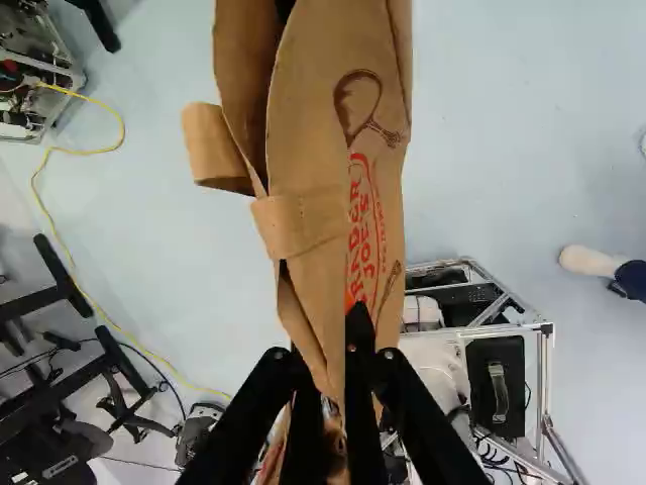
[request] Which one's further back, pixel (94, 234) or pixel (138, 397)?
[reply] Pixel (138, 397)
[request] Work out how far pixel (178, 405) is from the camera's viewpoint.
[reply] 1.67 meters
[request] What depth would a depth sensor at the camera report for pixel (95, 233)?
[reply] 1.41 meters
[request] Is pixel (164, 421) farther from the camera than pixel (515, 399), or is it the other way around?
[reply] Pixel (164, 421)
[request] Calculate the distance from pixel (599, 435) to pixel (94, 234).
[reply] 3.03 meters
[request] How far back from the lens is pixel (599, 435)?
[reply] 1.18 meters
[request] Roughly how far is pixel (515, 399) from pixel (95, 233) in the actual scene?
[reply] 2.12 meters
